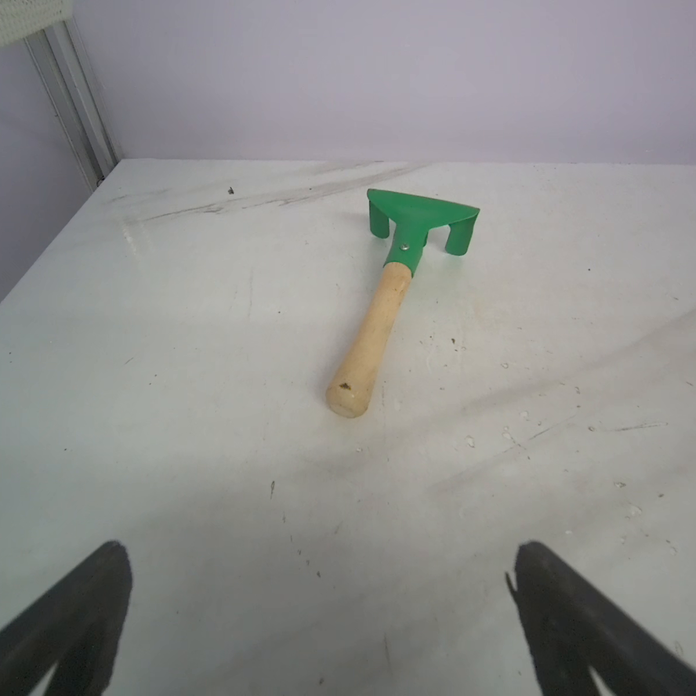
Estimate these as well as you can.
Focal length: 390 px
Q: i need the depth for the green rake seen at x=371, y=326
I need it in meters.
A: 0.206
Q: Is the green rake seen at x=371, y=326 positioned to the left or right of the gripper in this frame?
A: right
Q: In the wrist-mounted camera's picture, how far above or below the tool's aim does the green rake seen at x=371, y=326 appear? I need it in meters. Count down as positive.
A: -0.002
